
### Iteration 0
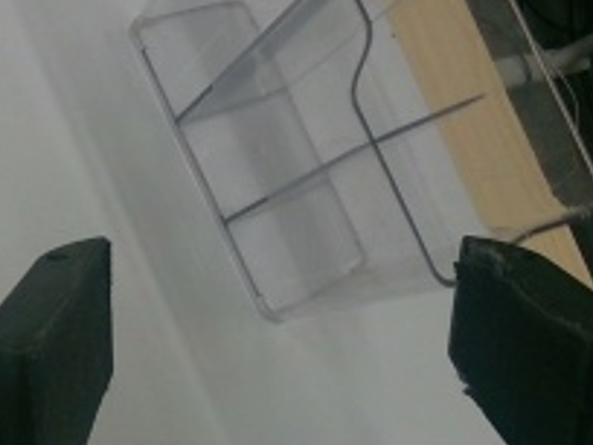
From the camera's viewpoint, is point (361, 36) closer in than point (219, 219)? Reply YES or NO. YES
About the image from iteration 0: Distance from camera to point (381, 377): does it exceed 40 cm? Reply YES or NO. NO

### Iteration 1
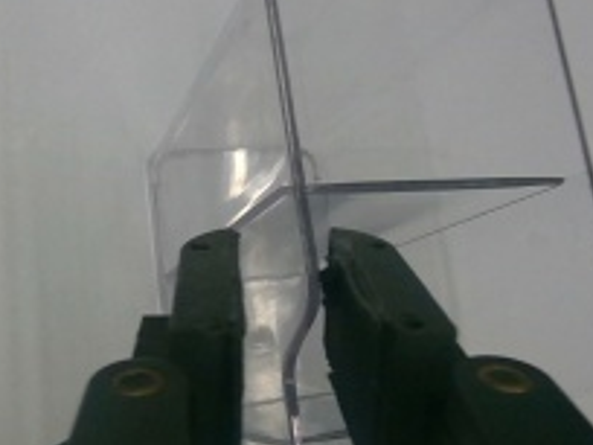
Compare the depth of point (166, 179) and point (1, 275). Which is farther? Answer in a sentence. Point (166, 179) lies farther out.
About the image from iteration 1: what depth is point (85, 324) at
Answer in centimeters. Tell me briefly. Estimated at 17.4 cm.
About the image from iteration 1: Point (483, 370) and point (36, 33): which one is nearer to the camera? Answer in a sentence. That would be point (483, 370).
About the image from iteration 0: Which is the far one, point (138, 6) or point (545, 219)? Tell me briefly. Point (138, 6), by depth.
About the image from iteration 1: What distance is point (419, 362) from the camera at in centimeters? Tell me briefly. 7.8 cm, roughly.
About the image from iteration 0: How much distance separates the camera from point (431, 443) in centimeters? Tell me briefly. Close to 26.5 cm.
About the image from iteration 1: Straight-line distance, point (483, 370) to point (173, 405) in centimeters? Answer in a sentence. They're about 3.7 cm apart.
